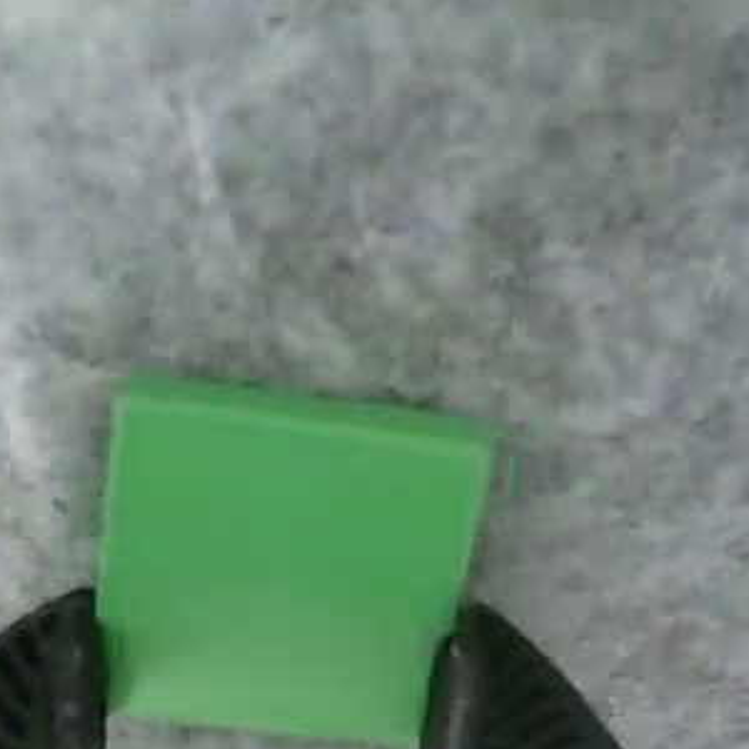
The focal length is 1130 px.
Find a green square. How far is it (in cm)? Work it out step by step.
Position in the image: (295, 545)
Opposite edges: (100, 540), (466, 588)
Size in the image = sqrt((466 - 100)**2 + (588 - 540)**2) = 369 px
Actual size ~ 3.7 cm
Depth = focal length * actual size / size in the image = 1130 * 3.7 / 369 = 11.3 cm
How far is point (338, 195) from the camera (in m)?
0.11
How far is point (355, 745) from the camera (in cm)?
13.2
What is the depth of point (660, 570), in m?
0.12
